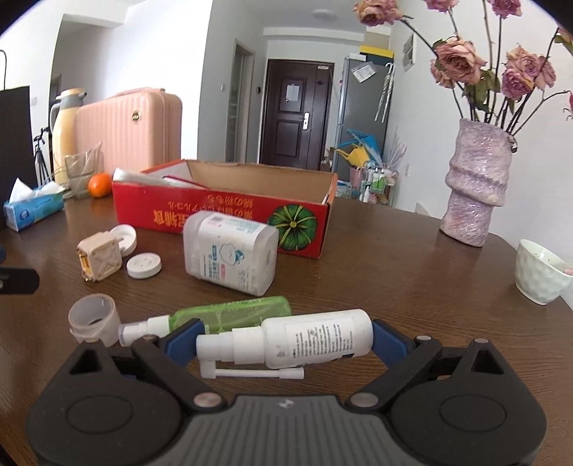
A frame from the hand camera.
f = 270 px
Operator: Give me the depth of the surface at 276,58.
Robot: 368.2cm from the camera.
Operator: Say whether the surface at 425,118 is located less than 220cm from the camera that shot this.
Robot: Yes.
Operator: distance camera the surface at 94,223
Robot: It's about 36.5cm away.
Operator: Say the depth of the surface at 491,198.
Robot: Maybe 37.2cm.
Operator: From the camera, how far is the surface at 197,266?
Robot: The depth is 24.8cm.
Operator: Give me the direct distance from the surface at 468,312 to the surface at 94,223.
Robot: Estimated: 56.0cm.
